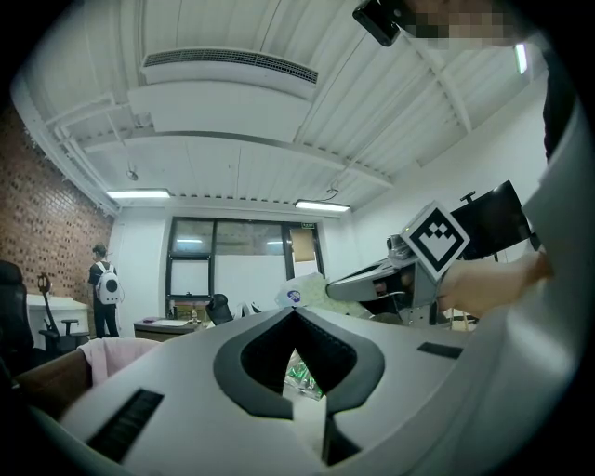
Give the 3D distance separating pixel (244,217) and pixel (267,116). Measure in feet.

7.9 feet.

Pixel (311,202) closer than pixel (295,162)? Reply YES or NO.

NO.

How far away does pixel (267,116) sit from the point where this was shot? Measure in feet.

3.4 feet.

